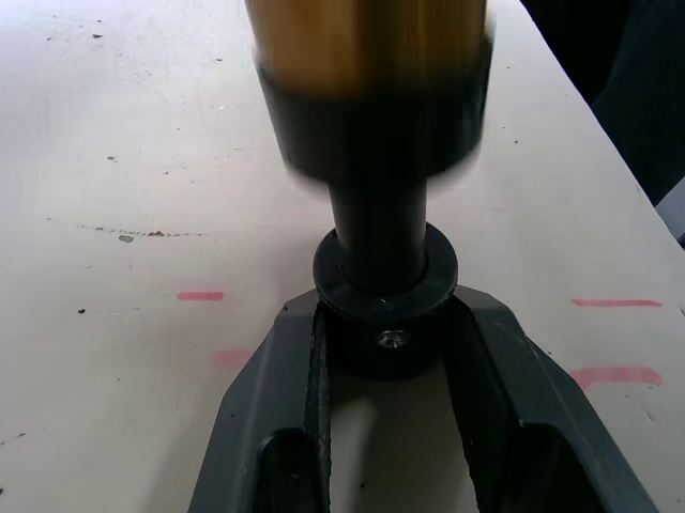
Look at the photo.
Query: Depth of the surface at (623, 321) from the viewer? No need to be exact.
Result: about 10 cm
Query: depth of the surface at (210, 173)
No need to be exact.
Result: about 14 cm
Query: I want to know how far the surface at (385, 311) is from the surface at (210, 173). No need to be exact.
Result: about 9 cm
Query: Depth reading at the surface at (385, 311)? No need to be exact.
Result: about 8 cm
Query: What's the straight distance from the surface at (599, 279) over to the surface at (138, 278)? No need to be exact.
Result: about 12 cm
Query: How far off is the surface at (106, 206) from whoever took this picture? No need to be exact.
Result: about 13 cm
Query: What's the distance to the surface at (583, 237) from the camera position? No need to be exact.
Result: about 12 cm
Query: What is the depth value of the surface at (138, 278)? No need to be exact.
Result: about 11 cm
